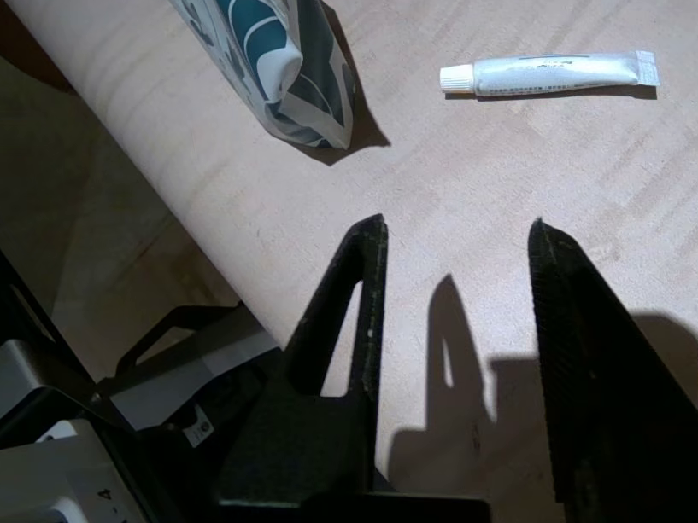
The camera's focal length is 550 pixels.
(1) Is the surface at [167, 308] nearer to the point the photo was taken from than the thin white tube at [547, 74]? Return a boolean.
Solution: false
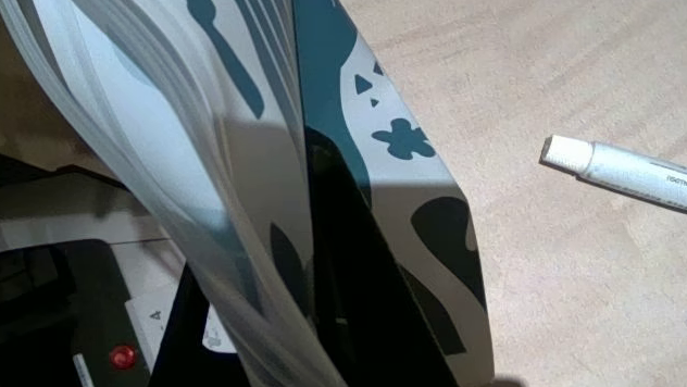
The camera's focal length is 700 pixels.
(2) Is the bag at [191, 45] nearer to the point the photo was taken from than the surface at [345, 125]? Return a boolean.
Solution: true
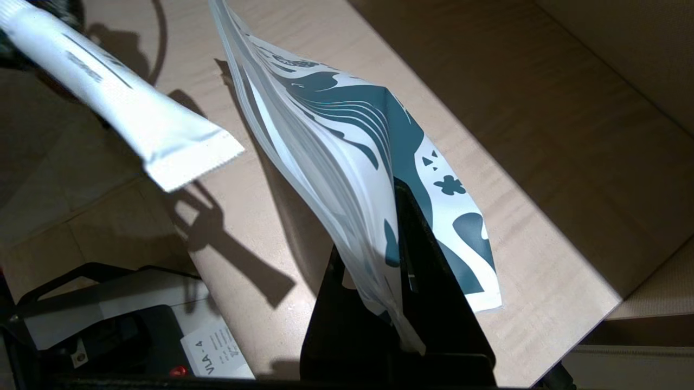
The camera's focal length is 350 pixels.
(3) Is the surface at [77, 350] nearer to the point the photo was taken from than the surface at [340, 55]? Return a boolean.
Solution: false
